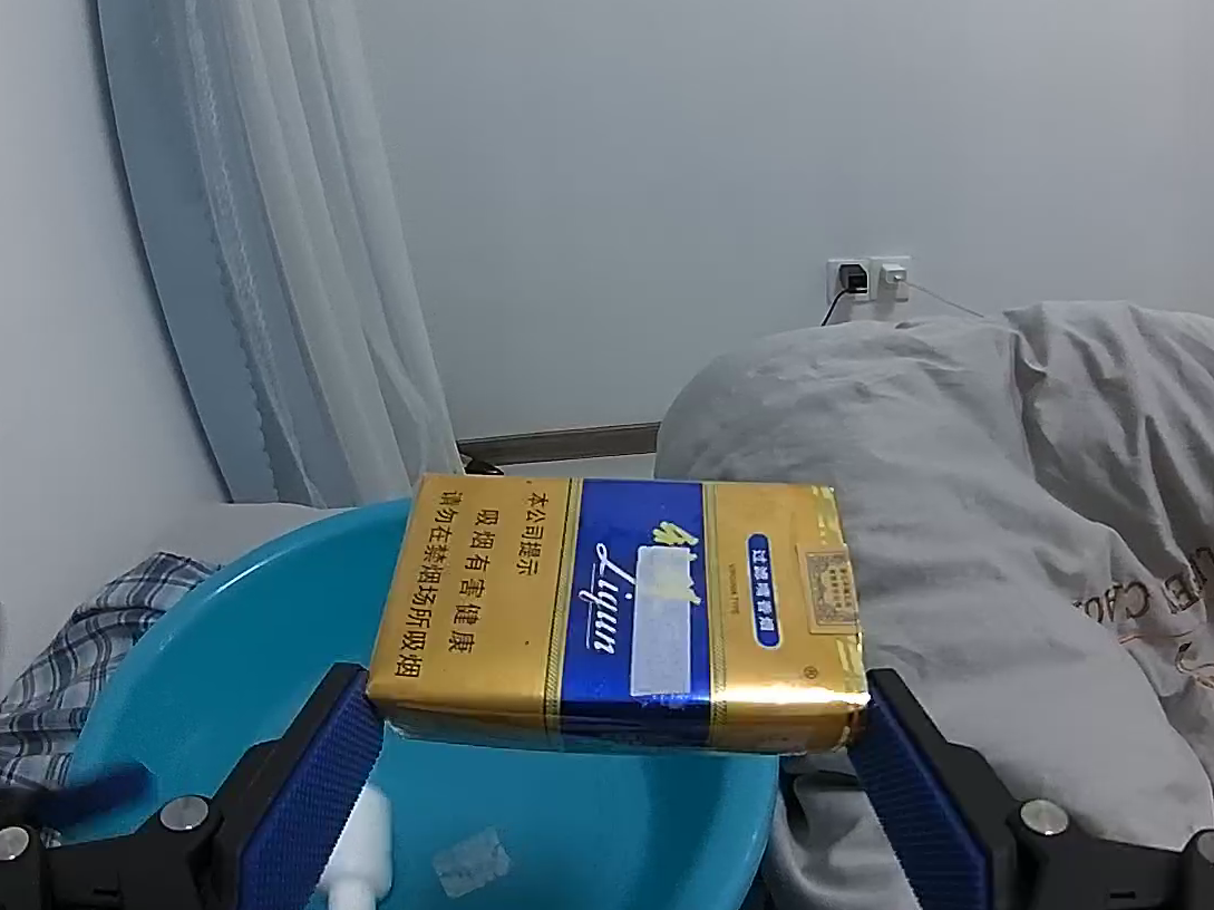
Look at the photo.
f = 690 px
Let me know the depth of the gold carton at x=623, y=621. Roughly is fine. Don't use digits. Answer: eleven centimetres
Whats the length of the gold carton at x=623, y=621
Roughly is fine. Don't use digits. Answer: eight centimetres
